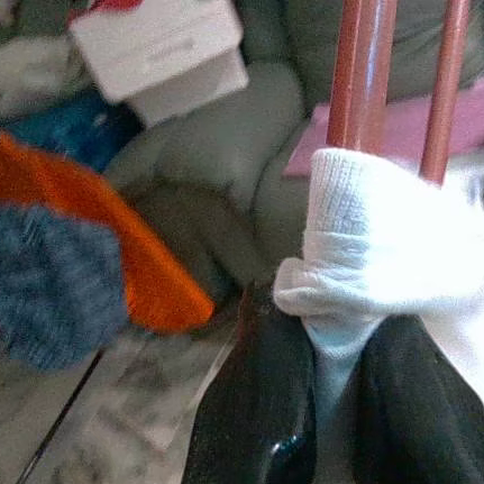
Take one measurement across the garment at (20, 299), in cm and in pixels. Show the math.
True size ≈ 27.7 cm
Opposite edges: (11, 356), (36, 207)
Apparent size = √((36 − 11)² + (356 − 207)²) = 151 px
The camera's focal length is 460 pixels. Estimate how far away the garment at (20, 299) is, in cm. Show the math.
Depth = focal length × true size / apparent size = 460 × 27.7 / 151 = 84.4 cm
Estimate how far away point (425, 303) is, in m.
0.07
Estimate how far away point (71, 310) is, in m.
0.86
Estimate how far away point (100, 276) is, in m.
0.89
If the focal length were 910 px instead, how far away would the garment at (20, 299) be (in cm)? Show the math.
Depth = focal length × true size / apparent size = 910 × 27.7 / 151 = 166.9 cm
